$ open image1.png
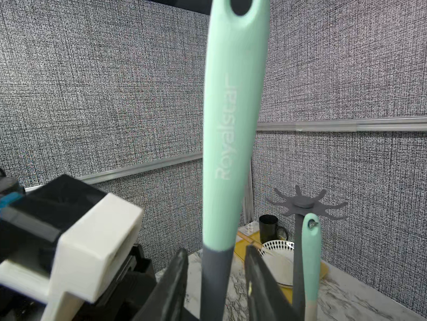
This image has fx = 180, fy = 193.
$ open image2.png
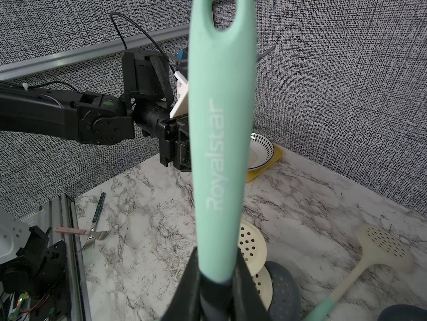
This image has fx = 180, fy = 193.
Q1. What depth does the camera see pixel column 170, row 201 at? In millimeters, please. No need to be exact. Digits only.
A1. 592

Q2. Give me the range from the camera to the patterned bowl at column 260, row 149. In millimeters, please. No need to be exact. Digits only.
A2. 681

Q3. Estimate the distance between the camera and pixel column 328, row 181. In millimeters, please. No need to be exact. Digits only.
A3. 561

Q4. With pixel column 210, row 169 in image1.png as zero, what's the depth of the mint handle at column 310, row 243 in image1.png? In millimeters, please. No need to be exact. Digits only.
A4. 146

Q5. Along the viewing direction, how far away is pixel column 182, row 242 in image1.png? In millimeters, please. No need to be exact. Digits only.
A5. 844

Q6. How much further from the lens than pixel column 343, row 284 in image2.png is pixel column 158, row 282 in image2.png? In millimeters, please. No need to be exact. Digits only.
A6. 70

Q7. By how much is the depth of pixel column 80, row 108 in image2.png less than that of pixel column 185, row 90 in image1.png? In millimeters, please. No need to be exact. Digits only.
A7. 534

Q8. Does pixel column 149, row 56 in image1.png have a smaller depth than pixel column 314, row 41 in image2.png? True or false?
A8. false

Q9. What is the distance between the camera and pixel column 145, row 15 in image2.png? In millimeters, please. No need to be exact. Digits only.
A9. 619

